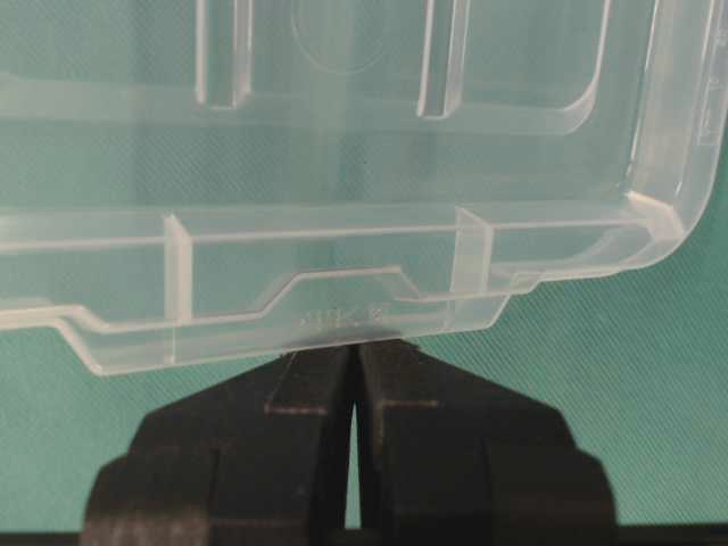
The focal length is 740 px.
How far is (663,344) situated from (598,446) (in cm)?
3.7

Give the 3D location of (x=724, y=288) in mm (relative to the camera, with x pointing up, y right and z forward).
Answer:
(-1, 108, 219)

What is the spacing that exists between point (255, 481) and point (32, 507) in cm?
16.5

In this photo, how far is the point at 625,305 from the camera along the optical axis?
21.8 cm

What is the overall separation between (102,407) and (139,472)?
142 millimetres

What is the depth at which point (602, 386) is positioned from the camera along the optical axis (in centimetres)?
22.4

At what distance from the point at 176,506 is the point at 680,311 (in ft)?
0.618

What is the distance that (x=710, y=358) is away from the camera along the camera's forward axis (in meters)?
0.227

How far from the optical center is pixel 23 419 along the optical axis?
20.5 centimetres

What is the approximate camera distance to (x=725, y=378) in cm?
23.0

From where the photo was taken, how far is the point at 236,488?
0.074 metres

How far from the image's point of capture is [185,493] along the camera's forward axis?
0.237 feet

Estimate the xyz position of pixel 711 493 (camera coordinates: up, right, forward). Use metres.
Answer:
(-0.068, 0.114, 0.239)

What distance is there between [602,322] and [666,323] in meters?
0.020

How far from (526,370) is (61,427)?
13.4 cm

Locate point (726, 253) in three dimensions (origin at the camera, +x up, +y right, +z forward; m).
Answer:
(0.009, 0.106, 0.214)

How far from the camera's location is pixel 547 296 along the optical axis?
0.702 feet

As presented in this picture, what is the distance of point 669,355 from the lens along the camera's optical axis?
0.224 metres
